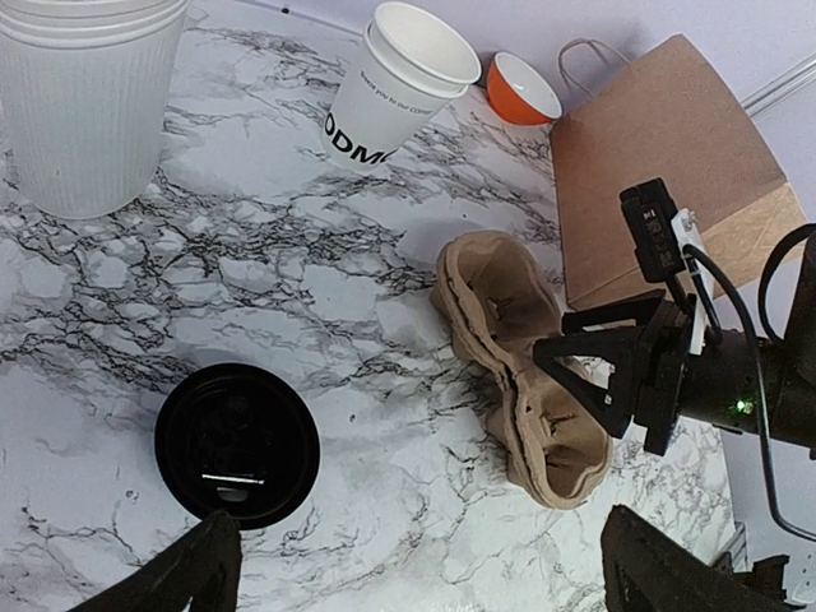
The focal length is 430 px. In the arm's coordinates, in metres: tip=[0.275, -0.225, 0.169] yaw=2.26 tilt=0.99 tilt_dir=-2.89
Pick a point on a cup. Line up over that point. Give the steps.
Cup: at (415, 64)
Going straight down, the gripper lands at: (273, 512)
Gap right in the image ≈ 0.026 m
Gap up in the image ≈ 0.253 m
Image right, in the arm's axes = (cos(yaw), sin(yaw)) = (cos(2.26), sin(2.26)) = (-0.636, 0.772)
Image up, in the arm's axes = (-sin(yaw), cos(yaw)) = (-0.772, -0.636)
Move = gap right * image right + gap up * image up = 0.026 * (-0.636, 0.772) + 0.253 * (-0.772, -0.636) = (-0.212, -0.141) m
Target = tip + move = (0.275, -0.225) + (-0.212, -0.141) = (0.063, -0.366) m
Length of the move = sqrt((-0.212)^2 + (-0.141)^2) = 0.255 m
Already lined up (within 0.02 m)? 0.255 >= 0.02, so no
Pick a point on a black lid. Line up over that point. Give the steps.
Black lid: at (236, 434)
Going straight down, the gripper lands at: (273, 512)
Gap right in the image ≈ -0.020 m
Gap up in the image ≈ 0.041 m
Image right, in the arm's axes = (cos(yaw), sin(yaw)) = (cos(2.26), sin(2.26)) = (-0.636, 0.772)
Image up, in the arm's axes = (-sin(yaw), cos(yaw)) = (-0.772, -0.636)
Move = gap right * image right + gap up * image up = -0.020 * (-0.636, 0.772) + 0.041 * (-0.772, -0.636) = (-0.019, -0.042) m
Target = tip + move = (0.275, -0.225) + (-0.019, -0.042) = (0.256, -0.267) m
Length of the move = sqrt((-0.019)^2 + (-0.042)^2) = 0.046 m
Already lined up (within 0.02 m)? 0.046 >= 0.02, so no
